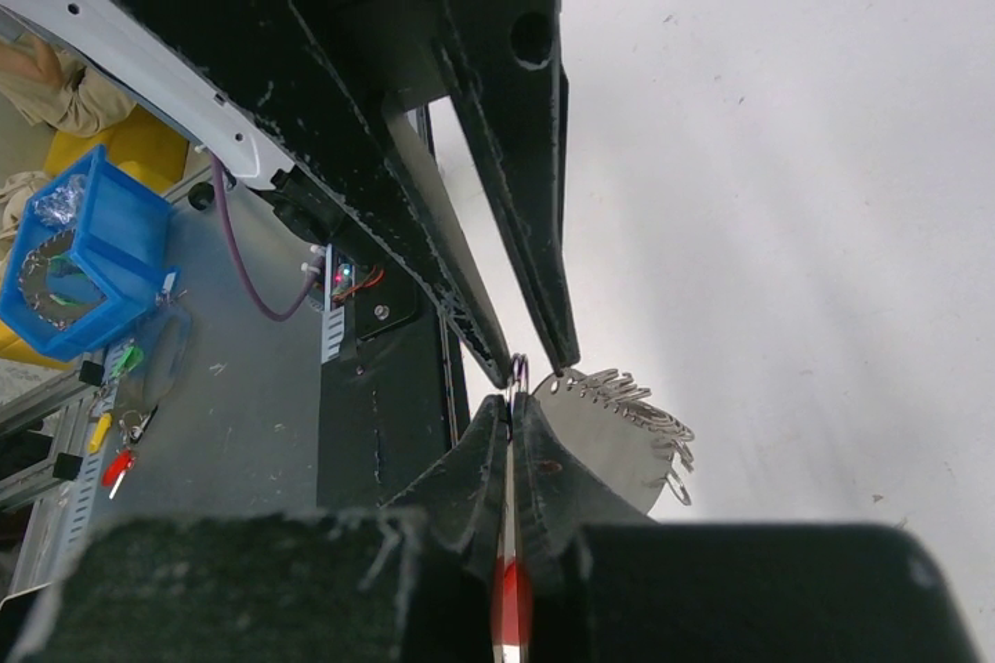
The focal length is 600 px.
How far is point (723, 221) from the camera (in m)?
0.421
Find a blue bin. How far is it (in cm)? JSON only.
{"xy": [75, 249], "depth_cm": 68.5}
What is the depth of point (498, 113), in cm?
10.5
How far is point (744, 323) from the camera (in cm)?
38.3
